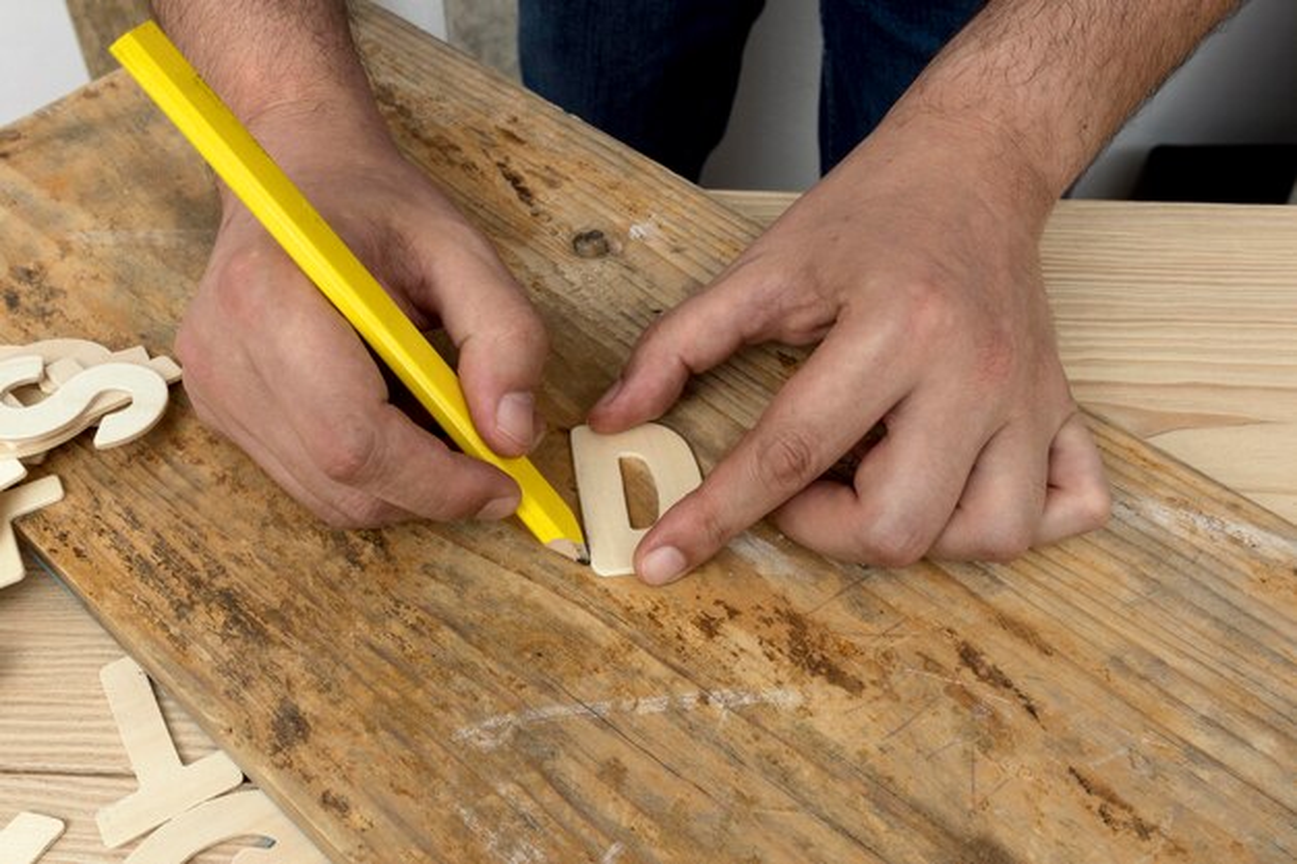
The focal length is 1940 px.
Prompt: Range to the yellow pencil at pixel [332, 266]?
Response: 50.5 cm

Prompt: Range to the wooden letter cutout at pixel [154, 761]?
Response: 50.5 cm

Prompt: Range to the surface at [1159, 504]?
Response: 55.1 cm

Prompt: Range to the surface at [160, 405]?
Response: 56.1 cm

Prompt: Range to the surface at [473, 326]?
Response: 53.1 cm

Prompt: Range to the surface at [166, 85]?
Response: 48.9 cm

